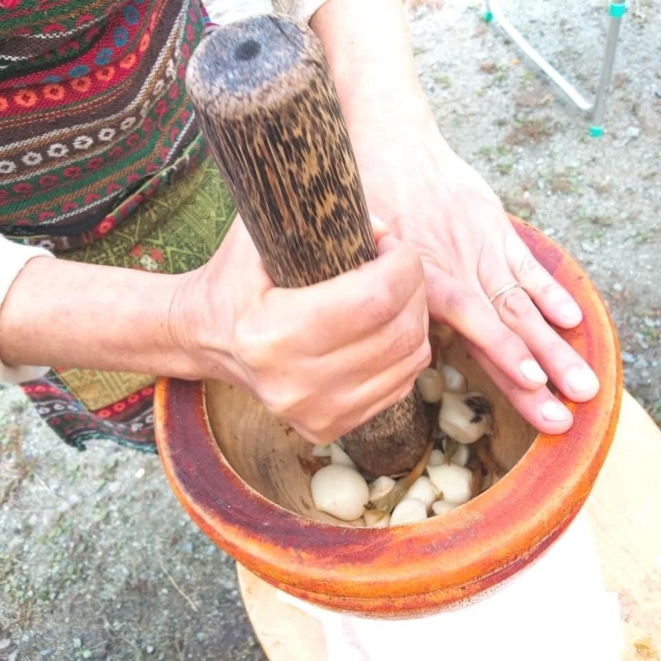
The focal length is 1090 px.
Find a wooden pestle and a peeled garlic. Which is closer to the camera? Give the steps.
Wooden pestle: pixel (296, 183), depth ≈ 41.5 cm
Peeled garlic: pixel (339, 491), depth ≈ 57.3 cm
Depths: 41.5 < 57.3
Closer: wooden pestle
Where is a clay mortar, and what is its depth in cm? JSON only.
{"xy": [392, 560], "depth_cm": 46.4}
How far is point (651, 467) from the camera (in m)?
0.65
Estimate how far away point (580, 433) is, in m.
0.49
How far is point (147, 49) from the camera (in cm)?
60.1
